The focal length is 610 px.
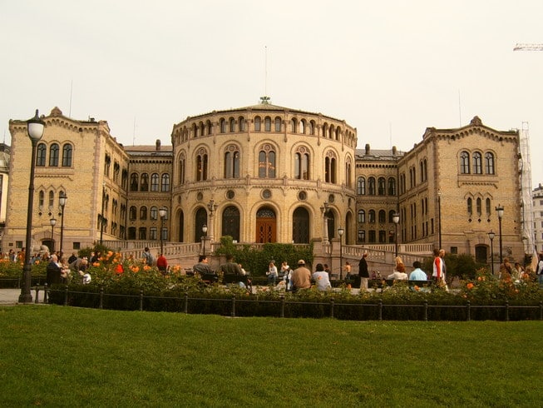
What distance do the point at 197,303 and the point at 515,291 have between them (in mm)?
9547

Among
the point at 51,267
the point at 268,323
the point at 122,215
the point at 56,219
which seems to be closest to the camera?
the point at 268,323

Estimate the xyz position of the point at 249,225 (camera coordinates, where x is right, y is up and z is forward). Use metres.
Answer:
(-2.02, -1.98, 57.16)

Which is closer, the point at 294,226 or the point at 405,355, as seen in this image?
the point at 405,355

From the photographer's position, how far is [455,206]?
57.1 meters

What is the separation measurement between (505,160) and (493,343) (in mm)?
49122

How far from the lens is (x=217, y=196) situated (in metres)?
58.5

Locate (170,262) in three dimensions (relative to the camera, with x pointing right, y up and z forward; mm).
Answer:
(-7663, -4428, 46250)

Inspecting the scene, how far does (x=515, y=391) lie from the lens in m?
9.79

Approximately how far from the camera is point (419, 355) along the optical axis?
12109 millimetres

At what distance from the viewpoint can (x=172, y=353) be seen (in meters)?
11.8

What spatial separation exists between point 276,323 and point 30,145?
49.2 metres

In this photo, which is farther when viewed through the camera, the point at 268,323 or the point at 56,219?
the point at 56,219

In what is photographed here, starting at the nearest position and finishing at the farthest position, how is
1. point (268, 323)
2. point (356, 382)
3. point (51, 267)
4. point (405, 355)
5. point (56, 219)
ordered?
point (356, 382)
point (405, 355)
point (268, 323)
point (51, 267)
point (56, 219)

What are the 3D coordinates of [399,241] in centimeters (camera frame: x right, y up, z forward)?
(1463, -432, 6994)

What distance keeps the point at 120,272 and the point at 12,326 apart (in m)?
6.76

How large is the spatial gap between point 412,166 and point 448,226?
1093cm

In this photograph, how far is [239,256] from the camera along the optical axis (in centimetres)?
4862

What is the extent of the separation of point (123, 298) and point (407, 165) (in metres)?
53.9

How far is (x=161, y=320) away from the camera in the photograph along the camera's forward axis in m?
15.1

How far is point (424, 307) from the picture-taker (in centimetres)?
1686

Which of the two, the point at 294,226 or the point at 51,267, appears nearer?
the point at 51,267

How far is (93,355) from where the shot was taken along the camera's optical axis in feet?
37.1
